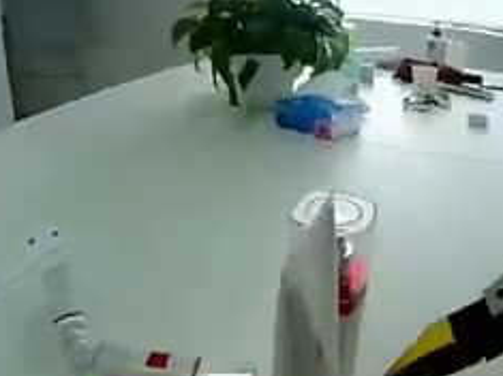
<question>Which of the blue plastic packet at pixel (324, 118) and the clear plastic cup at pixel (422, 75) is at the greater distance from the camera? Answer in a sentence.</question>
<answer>The farther one is the clear plastic cup.</answer>
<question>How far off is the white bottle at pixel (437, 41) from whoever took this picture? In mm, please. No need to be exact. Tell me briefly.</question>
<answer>Close to 1392 millimeters.</answer>
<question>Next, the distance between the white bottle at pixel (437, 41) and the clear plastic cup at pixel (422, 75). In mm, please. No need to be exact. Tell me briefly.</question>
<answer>Around 359 millimeters, point to point.</answer>
